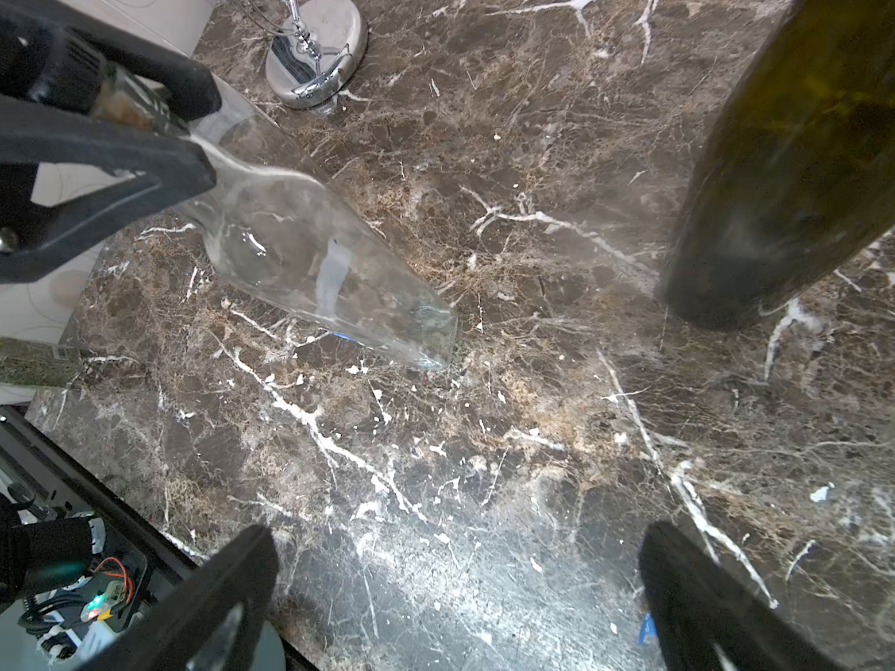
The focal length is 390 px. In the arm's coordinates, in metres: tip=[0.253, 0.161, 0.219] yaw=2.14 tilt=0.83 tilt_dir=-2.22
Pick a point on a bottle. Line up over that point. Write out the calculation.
Bottle: pixel (875, 85)
Where the gripper would land: (560, 484)
Error right in the picture: about 0.109 m
Error up in the picture: about 0.106 m
Picture right, in the arm's axes = (cos(yaw), sin(yaw)) = (cos(2.14), sin(2.14)) = (-0.539, 0.842)
Picture up, in the arm's axes = (-sin(yaw), cos(yaw)) = (-0.842, -0.539)
Move = error right * picture right + error up * picture up = 0.109 * (-0.539, 0.842) + 0.106 * (-0.842, -0.539) = (-0.148, 0.035) m
Goal = tip + move = (0.253, 0.161) + (-0.148, 0.035) = (0.105, 0.196) m
Length of the move = sqrt((-0.148)^2 + 0.035^2) = 0.152 m
Lined up already (within 0.02 m)? 0.152 >= 0.02, so no
